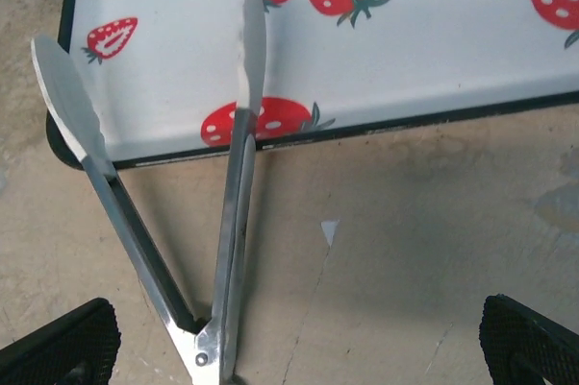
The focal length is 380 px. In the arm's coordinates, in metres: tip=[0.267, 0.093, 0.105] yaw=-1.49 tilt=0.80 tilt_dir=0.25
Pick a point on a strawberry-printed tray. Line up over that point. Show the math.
Strawberry-printed tray: at (446, 37)
Spot straight below the gripper: (334, 312)
Error right in the picture ≈ 0.073 m
Error up in the picture ≈ 0.153 m
Picture right, in the arm's axes = (cos(yaw), sin(yaw)) = (cos(-1.49), sin(-1.49)) = (0.081, -0.997)
Picture up, in the arm's axes = (-sin(yaw), cos(yaw)) = (0.997, 0.081)
Move = error right × picture right + error up × picture up = 0.073 × (0.081, -0.997) + 0.153 × (0.997, 0.081) = (0.158, -0.060) m
Goal = tip + move = (0.267, 0.093) + (0.158, -0.060) = (0.425, 0.033) m
Length of the move = √(0.158² + (-0.060)²) = 0.169 m
Lined up already (within 0.02 m)? 0.169 ≥ 0.02, so no
